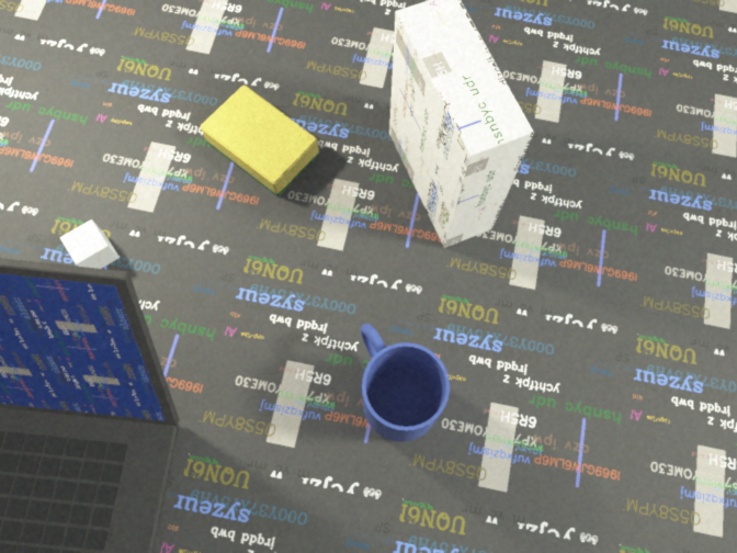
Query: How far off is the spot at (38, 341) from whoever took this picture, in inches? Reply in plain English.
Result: Close to 21.9 inches.
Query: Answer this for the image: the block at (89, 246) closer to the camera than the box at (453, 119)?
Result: No.
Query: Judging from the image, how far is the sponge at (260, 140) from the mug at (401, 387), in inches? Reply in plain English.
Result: Somewhere around 11.7 inches.
